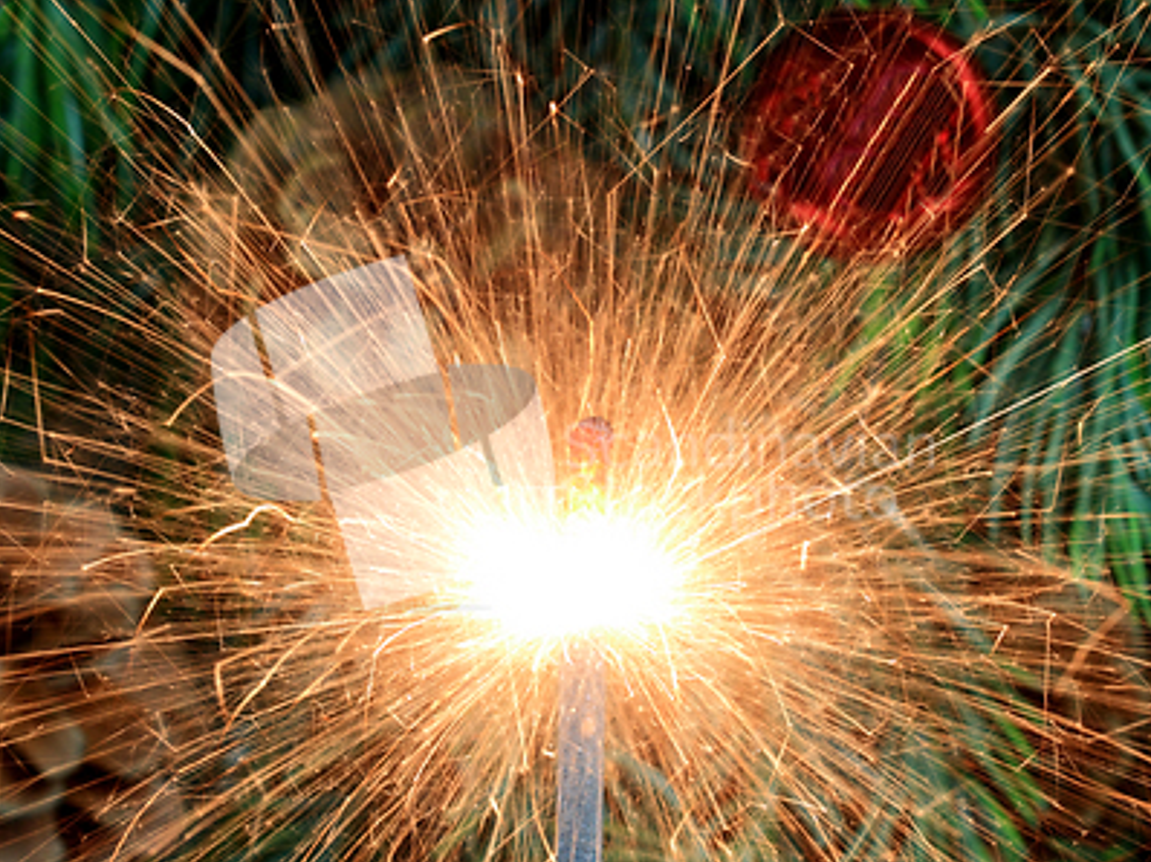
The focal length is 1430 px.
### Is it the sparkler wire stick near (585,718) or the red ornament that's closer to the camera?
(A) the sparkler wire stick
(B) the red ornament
(A) the sparkler wire stick

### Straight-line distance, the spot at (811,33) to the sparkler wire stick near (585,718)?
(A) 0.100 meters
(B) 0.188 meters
(A) 0.100 meters

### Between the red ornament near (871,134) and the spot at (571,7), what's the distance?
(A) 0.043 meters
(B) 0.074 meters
(A) 0.043 meters

